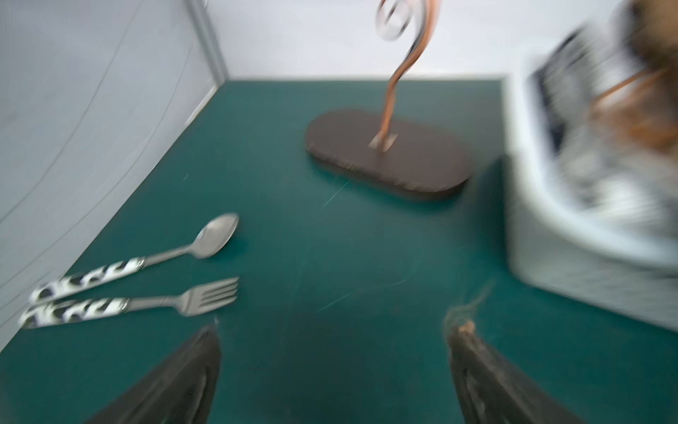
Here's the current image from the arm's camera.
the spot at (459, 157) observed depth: 10.6 in
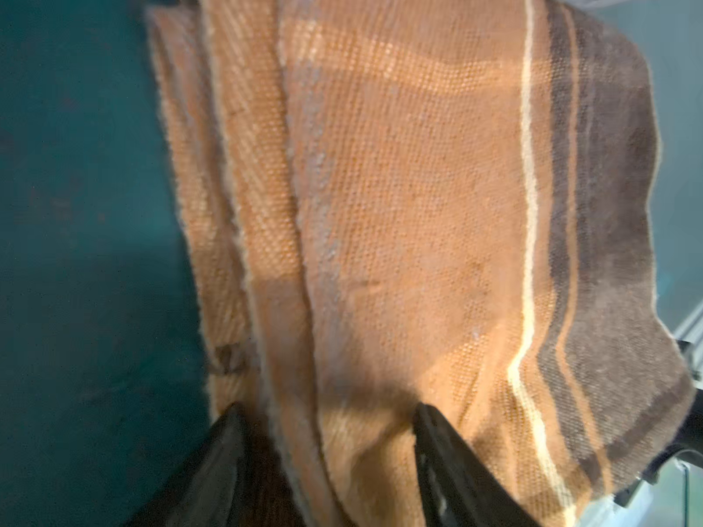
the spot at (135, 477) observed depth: 3.2 in
